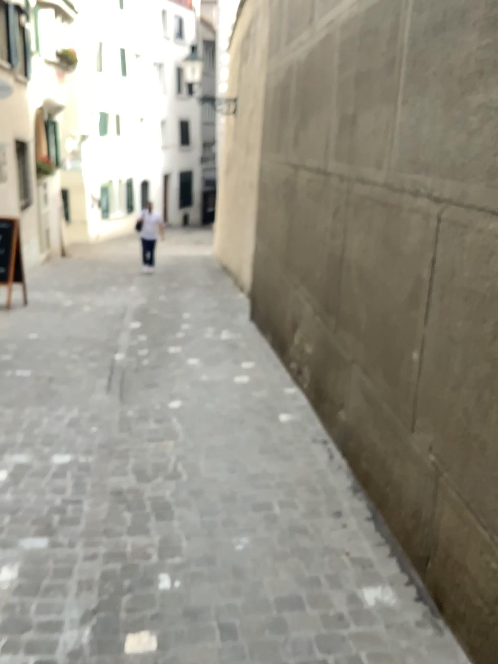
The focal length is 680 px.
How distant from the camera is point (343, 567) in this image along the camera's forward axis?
8.63 ft

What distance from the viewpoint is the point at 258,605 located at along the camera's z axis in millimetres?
2385

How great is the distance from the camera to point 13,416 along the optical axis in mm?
4270

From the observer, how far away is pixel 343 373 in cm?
373

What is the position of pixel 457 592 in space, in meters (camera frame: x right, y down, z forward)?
(0.67, 0.84, 2.20)

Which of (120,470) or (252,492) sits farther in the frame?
(120,470)

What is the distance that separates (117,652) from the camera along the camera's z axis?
214 cm

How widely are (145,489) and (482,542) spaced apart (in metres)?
1.77

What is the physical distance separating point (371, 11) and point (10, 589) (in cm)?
306

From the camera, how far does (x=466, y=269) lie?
2.16 meters

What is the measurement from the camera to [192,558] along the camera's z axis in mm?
2700

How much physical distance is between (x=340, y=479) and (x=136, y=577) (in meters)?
1.26

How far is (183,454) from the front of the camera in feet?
12.4

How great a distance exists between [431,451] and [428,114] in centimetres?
123

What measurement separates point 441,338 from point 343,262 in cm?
151

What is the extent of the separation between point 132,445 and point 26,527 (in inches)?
42.1

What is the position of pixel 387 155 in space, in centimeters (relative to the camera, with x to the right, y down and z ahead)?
(61, -78, 302)

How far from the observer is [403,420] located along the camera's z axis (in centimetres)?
276

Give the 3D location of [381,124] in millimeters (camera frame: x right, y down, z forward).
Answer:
(604, -947, 3122)
